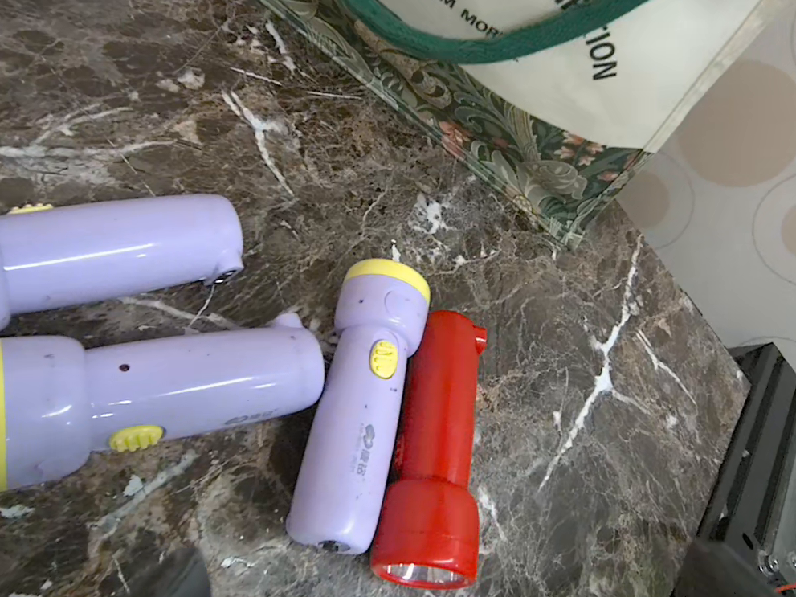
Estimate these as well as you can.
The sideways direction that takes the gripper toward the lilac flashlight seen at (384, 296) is left.
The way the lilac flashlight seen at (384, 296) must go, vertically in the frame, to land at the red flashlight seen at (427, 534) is down.
